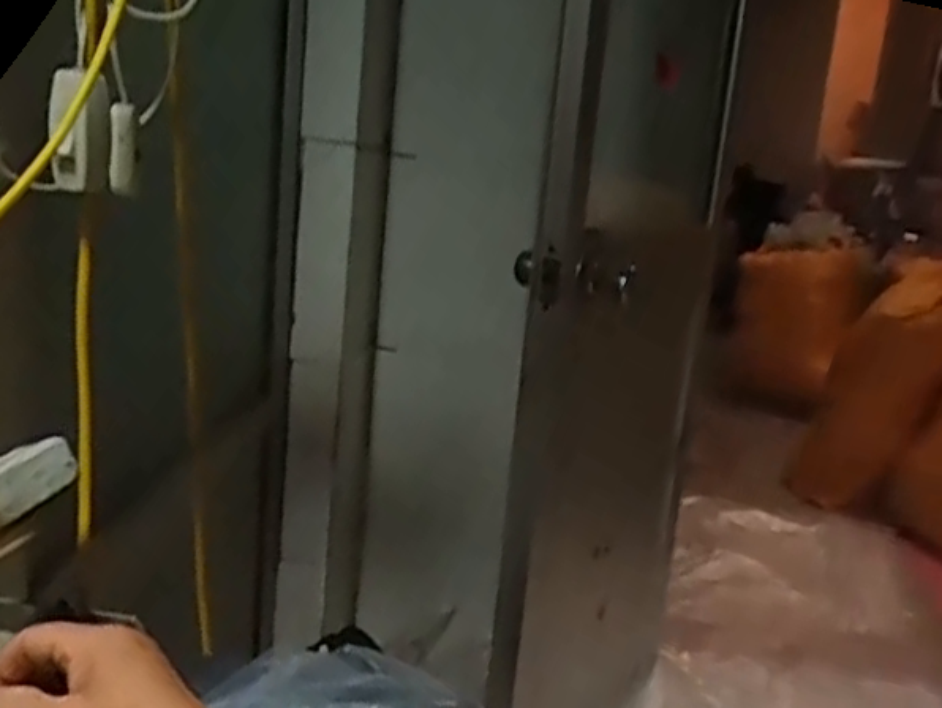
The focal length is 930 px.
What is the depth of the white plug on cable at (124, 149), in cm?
56.1
